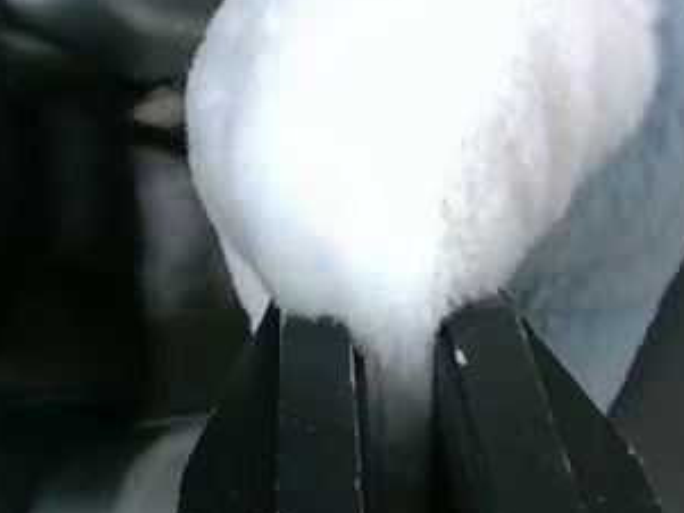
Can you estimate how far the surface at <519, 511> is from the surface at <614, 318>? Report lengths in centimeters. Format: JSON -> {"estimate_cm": 4.5}
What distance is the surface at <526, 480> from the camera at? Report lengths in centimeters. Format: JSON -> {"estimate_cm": 6.8}
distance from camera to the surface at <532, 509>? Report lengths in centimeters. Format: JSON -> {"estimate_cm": 6.6}
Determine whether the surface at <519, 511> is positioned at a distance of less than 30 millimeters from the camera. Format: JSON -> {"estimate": false}
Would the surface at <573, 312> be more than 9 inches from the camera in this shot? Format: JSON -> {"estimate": false}
